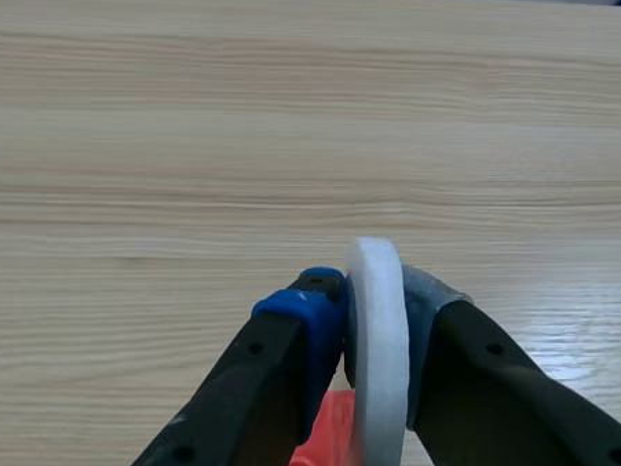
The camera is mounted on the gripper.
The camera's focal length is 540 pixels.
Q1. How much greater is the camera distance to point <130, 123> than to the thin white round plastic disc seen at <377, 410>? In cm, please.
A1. 19.9 cm

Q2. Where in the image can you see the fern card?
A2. I don't see a fern card.

